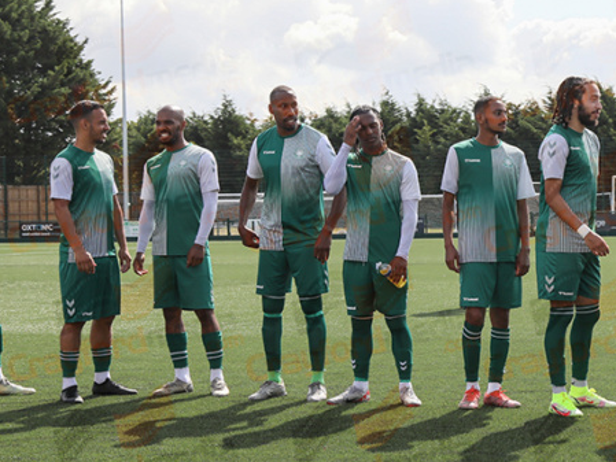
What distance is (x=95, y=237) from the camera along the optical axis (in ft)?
25.7

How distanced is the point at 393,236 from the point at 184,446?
209 cm

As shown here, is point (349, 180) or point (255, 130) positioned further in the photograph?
point (255, 130)

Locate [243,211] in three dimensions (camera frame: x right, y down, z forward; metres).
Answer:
(-0.46, -0.14, 7.58)

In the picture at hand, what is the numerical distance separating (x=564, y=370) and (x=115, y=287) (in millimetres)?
3422

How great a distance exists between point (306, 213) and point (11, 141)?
165 ft

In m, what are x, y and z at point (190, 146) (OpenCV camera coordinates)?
(-0.89, -0.65, 8.01)

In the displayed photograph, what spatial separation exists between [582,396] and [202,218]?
307 centimetres

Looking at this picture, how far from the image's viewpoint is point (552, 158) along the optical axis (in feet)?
20.9

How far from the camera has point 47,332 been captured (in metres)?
12.0

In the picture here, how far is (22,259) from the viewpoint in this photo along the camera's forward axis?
28.4 meters

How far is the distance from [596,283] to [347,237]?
1.81m

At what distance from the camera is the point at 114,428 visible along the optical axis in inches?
258

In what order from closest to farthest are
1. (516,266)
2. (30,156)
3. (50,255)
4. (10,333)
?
(516,266) < (10,333) < (50,255) < (30,156)

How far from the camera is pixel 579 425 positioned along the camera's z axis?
601 cm

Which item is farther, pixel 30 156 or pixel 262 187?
pixel 30 156

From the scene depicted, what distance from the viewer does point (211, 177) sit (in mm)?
7868

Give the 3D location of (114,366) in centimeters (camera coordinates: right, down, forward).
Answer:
(-169, 120, 945)

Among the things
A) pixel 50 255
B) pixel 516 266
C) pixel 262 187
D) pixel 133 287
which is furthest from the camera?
pixel 50 255

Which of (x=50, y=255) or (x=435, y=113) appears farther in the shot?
(x=435, y=113)

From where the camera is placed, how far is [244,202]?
7.91 meters

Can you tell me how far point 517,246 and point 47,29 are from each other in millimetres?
53467

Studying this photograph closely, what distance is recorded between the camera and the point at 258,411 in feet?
22.7
